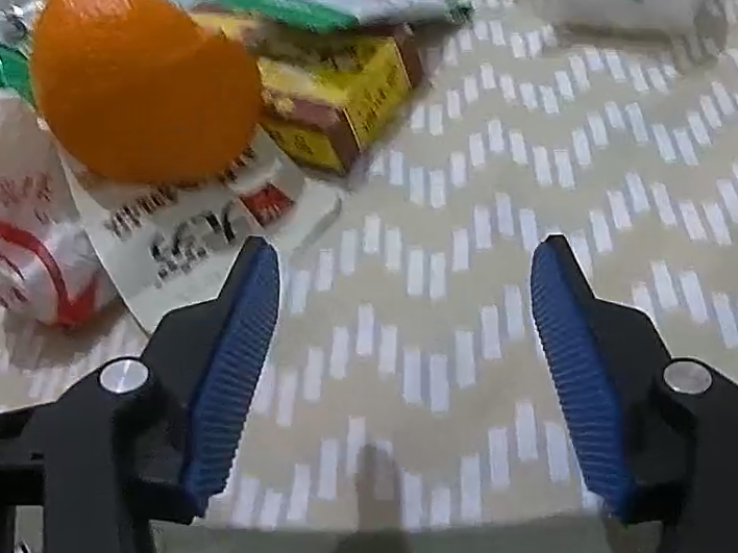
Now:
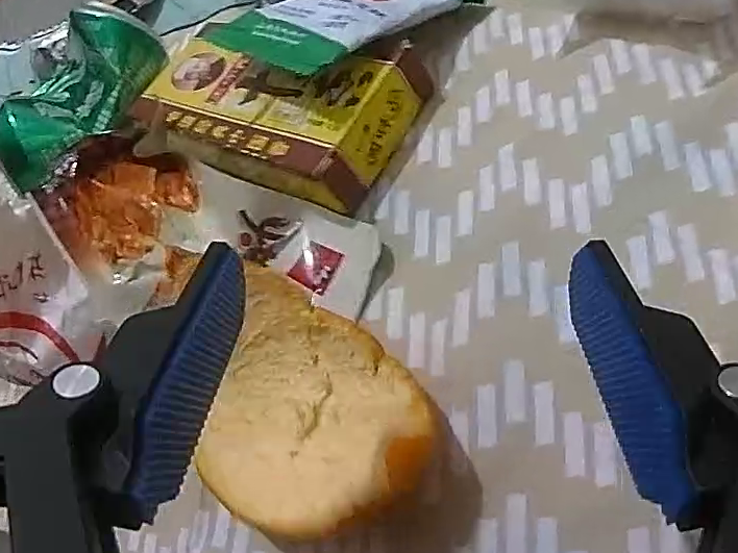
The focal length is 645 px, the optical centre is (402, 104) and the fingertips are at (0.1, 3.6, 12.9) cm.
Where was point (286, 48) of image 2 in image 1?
[299, 14]
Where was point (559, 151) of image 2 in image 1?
[541, 126]
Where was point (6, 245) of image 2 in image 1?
[18, 154]
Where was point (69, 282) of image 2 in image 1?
[71, 214]
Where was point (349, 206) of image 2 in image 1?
[345, 163]
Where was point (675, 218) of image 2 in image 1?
[648, 178]
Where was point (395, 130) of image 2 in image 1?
[389, 104]
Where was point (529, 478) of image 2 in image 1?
[532, 386]
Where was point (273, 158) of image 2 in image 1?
[279, 111]
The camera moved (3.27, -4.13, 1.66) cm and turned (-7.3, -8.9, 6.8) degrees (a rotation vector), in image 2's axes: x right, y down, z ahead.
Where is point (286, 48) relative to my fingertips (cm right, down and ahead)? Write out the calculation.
Match in image 1: (299, 14)
Lens distortion: small
With the camera's turn undone = (299, 14) rotated by (7.3, 8.9, -6.8) degrees = (384, -63)
Disparity in y = -63 - 48 = -111 px
Pixels from centre = -63 - 104 = -167 px
Depth = (focal length * move down - pixels from centre * move ahead) / disparity = (645 * (-4.13) - (-167) * 1.66) / (-111) = (-2663.85 - (-277.22)) / (-111) = -2386.63 / (-111) = 21.5 cm
Right of the camera = (x - centre x) * depth / focal length = (286 - 402) * 21.5 / 645 = -3.9 cm
Down from the camera = (y - centre y) * depth / focal length = (48 - 104) * 21.5 / 645 = -1.9 cm
Offset = (right, down, depth) - fingertips = (-3.9, -1.9, 21.5) - (0.1, 3.6, 12.9) = (-4.0, -5.5, 8.6) cm
Between the fingers? no
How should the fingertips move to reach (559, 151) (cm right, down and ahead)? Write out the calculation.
Match in image 1: (541, 126)
Lens distortion: small
With the camera's turn undone = (541, 126) rotated by (7.3, 8.9, -6.8) degrees = (648, 19)
Disparity in y = 19 - 151 = -132 px
Pixels from centre = 19 - 104 = -85 px
Depth = (focal length * move down - pixels from centre * move ahead) / disparity = (645 * (-4.13) - (-85) * 1.66) / (-132) = (-2663.85 - (-141.1)) / (-132) = -2522.75 / (-132) = 19.1 cm
Right of the camera = (x - centre x) * depth / focal length = (559 - 402) * 19.1 / 645 = 4.6 cm
Down from the camera = (y - centre y) * depth / focal length = (151 - 104) * 19.1 / 645 = 1.4 cm
Offset = (right, down, depth) - fingertips = (4.6, 1.4, 19.1) - (0.1, 3.6, 12.9) = (4.5, -2.2, 6.2) cm
Between the fingers? no
